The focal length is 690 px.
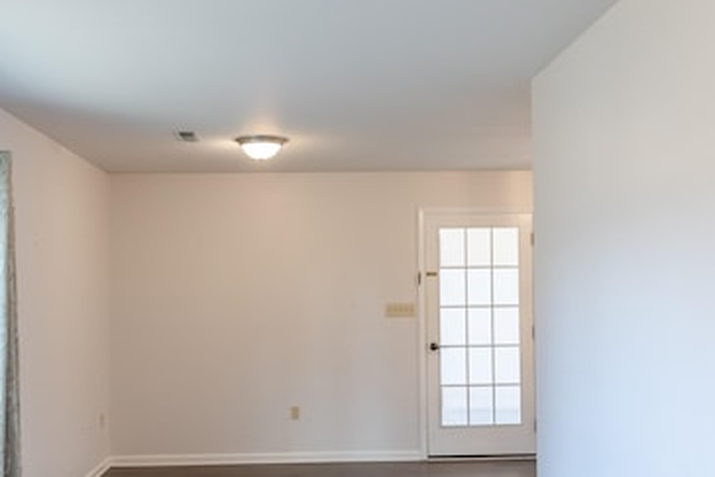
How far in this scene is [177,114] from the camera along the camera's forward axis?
3798 millimetres

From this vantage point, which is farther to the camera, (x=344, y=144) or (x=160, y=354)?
(x=160, y=354)

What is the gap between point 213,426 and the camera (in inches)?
223

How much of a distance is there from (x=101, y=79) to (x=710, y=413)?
8.88ft

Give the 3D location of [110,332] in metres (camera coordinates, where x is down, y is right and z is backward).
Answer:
(0.79, -2.06, -5.64)

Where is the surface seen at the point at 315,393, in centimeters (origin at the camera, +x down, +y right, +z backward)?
(131, -36, -575)

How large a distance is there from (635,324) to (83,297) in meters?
3.93

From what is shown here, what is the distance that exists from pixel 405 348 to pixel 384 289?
1.73 ft

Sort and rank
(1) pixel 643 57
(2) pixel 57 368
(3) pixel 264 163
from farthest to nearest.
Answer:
1. (3) pixel 264 163
2. (2) pixel 57 368
3. (1) pixel 643 57

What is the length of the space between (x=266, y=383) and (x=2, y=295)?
9.23 feet

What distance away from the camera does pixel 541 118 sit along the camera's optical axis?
3.30 meters

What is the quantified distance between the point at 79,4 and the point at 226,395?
399cm

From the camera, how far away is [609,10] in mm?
2540

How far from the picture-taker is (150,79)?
3.14m

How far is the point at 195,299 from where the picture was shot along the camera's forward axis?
18.8 feet

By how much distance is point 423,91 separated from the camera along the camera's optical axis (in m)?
3.49

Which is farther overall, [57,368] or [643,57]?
[57,368]

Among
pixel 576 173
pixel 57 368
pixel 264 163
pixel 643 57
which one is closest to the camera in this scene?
pixel 643 57

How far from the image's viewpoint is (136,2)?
2303mm

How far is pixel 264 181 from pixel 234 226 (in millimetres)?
452

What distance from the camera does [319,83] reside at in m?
3.29

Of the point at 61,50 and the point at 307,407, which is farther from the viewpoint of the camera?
the point at 307,407

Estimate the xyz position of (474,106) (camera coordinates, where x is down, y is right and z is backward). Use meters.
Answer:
(-0.70, 0.62, -3.83)
